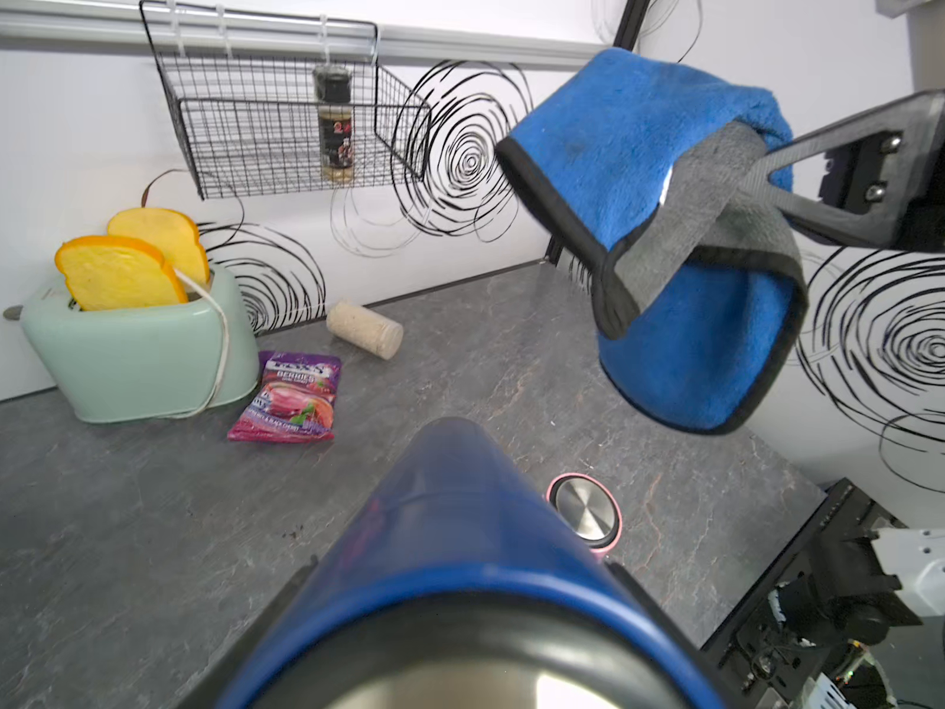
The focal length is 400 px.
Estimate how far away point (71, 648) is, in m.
0.387
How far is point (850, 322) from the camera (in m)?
0.619
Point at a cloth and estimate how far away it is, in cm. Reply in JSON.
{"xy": [699, 293], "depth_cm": 24.1}
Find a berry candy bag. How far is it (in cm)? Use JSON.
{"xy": [290, 415], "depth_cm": 55.9}
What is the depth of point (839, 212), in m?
0.210
